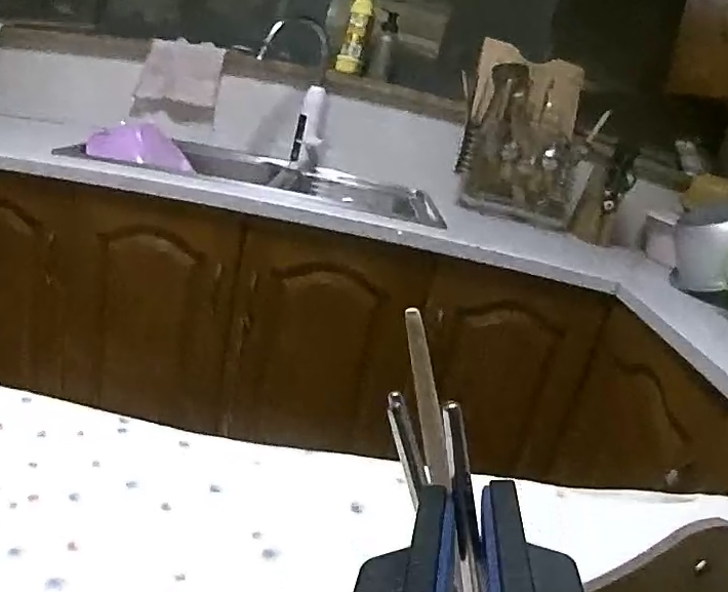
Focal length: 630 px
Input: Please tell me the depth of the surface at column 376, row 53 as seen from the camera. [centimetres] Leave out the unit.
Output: 157.7
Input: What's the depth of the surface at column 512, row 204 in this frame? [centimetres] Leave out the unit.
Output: 150.1
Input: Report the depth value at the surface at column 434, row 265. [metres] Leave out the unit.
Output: 1.152
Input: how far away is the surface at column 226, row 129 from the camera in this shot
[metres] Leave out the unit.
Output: 1.592
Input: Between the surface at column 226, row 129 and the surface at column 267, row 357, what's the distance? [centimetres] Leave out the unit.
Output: 69.5
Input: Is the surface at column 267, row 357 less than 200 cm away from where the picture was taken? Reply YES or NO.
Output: YES
